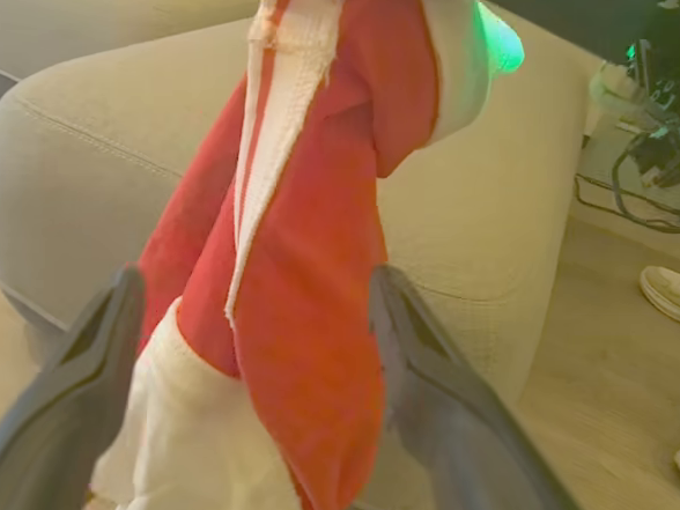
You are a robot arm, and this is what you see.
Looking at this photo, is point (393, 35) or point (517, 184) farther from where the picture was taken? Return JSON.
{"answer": "point (517, 184)"}
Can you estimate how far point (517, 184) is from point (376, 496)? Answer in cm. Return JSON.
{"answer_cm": 31.6}
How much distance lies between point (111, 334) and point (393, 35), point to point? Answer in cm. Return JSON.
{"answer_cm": 12.6}
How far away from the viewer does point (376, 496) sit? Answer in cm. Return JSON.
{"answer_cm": 52.0}
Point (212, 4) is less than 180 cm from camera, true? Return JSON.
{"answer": true}
